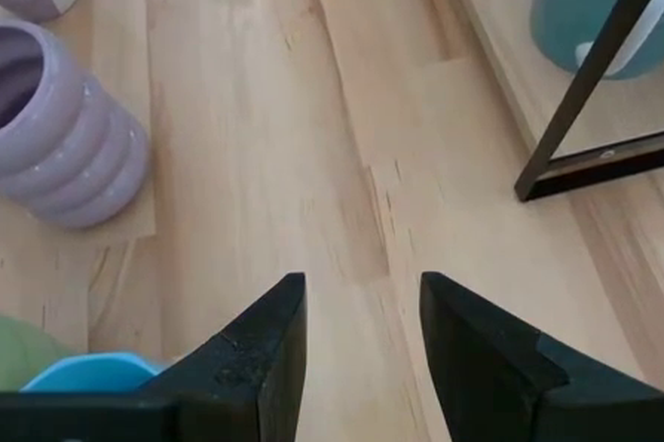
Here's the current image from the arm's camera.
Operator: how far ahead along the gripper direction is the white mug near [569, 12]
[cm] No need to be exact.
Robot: ~16 cm
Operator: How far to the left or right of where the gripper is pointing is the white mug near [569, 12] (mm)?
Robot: Right 110 mm
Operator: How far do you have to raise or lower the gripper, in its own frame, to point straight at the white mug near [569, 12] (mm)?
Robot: Up 63 mm
